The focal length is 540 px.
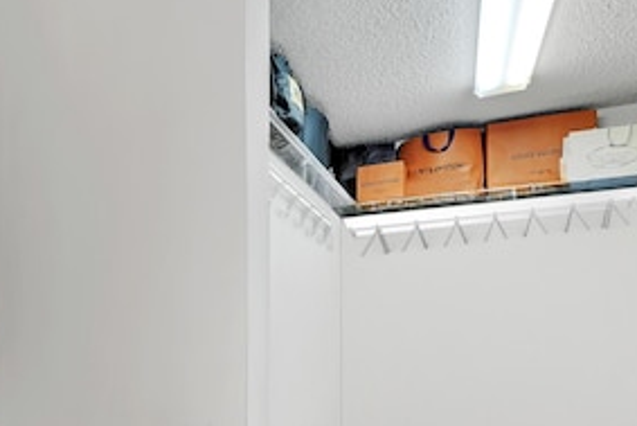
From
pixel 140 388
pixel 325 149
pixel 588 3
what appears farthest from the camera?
pixel 325 149

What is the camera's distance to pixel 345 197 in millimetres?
3732

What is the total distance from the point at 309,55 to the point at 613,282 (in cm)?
238

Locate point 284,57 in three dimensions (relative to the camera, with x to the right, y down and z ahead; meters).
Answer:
(-0.22, -0.74, 2.93)

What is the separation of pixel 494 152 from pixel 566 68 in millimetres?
676

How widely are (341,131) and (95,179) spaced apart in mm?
2991

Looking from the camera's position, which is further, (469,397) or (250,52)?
(469,397)

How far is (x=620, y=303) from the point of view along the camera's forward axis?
3.82 metres

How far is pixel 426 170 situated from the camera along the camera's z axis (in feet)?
13.1

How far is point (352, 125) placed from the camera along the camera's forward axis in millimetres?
3892

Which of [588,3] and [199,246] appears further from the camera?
[588,3]

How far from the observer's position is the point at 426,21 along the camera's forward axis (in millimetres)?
2778

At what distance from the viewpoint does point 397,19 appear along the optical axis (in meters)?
2.73

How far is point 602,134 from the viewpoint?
378 centimetres

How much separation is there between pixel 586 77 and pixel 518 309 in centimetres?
138

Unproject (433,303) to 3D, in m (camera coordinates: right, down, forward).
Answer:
(0.74, 0.65, 3.96)

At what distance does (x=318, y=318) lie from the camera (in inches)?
128

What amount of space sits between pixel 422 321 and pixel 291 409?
1.63 meters

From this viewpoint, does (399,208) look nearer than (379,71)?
No

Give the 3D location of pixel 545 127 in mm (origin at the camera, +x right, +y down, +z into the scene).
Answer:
(1316, -463, 3972)

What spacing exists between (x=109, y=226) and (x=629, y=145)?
3432mm

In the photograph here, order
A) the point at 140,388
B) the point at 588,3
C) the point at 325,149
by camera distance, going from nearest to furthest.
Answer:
the point at 140,388 < the point at 588,3 < the point at 325,149

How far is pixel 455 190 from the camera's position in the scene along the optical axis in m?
3.92
